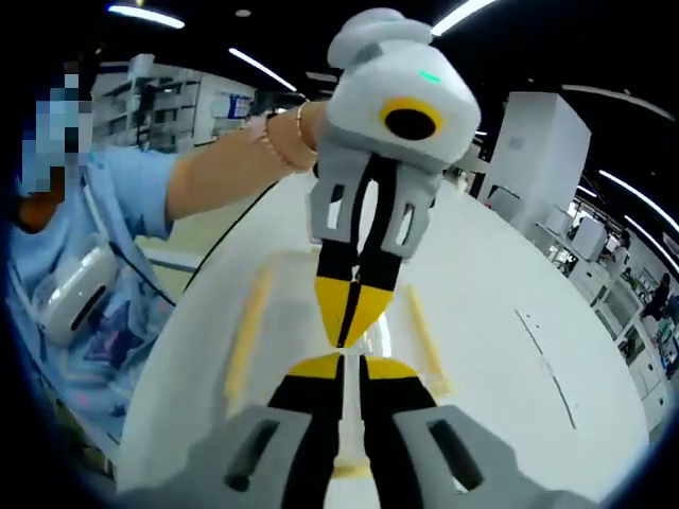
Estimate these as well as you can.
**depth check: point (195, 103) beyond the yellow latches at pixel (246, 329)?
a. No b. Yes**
b

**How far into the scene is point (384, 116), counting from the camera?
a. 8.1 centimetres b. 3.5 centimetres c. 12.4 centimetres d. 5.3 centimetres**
a

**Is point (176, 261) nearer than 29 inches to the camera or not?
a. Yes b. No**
a

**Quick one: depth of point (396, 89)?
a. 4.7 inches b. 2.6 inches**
b

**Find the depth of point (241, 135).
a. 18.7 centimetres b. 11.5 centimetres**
a

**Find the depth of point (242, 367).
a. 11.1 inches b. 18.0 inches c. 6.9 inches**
c

